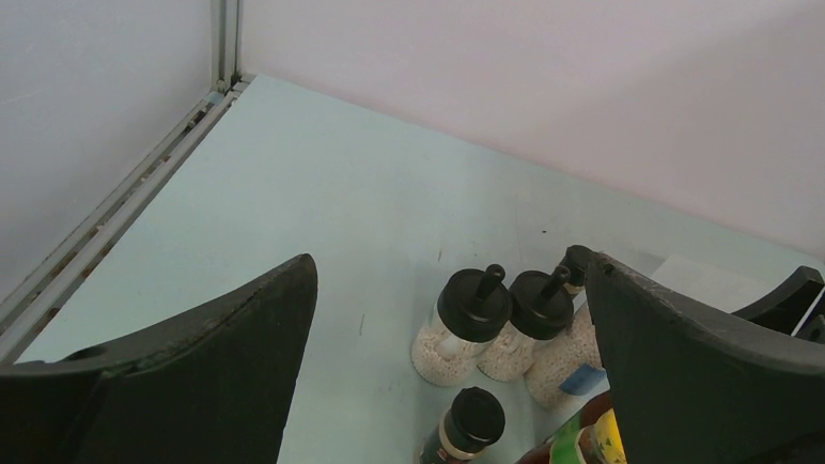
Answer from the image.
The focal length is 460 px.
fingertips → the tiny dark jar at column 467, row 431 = 210 mm
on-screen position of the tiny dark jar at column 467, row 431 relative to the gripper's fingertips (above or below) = below
